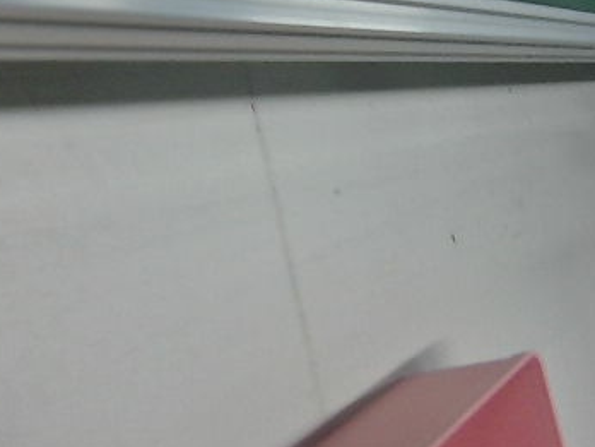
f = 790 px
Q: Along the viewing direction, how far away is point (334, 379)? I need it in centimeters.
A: 54.4 cm
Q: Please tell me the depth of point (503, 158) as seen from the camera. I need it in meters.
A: 0.782 m
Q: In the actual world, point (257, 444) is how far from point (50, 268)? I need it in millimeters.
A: 167 mm
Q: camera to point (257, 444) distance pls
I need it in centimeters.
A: 48.4 cm
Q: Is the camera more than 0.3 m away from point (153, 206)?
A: Yes
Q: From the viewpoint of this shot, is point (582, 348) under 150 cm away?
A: Yes
